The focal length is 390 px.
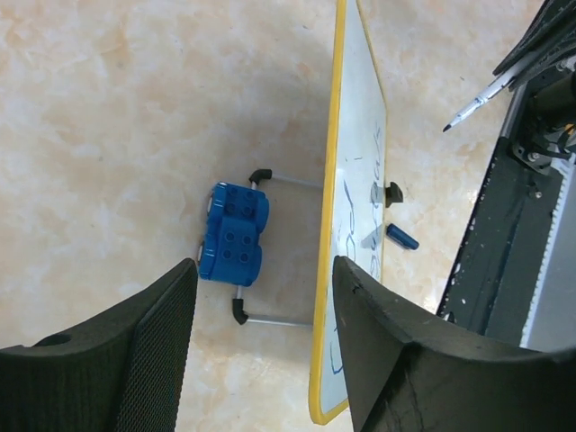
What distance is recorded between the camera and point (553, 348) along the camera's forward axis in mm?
509

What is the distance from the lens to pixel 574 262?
1.811 ft

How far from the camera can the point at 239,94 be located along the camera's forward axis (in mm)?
422

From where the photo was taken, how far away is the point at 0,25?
346 mm

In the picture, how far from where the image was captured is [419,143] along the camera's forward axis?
50.0cm

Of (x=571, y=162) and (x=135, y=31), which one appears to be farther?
(x=571, y=162)

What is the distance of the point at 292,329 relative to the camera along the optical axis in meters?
0.395

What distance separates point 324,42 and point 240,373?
1.271 feet

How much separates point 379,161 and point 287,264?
0.466 feet

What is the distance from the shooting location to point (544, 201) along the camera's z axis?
0.554m

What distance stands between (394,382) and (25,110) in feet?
1.292

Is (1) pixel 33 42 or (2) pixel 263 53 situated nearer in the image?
(1) pixel 33 42

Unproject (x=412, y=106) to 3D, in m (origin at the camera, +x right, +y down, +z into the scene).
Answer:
(0.159, -0.140, 0.507)

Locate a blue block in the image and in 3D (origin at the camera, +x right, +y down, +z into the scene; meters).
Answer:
(235, 232), at (-0.049, 0.015, 0.355)

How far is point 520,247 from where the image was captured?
522 mm

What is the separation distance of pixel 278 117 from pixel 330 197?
8.99 inches

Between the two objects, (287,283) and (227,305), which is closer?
(227,305)

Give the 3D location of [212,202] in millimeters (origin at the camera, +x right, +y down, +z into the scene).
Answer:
(-71, -12, 364)
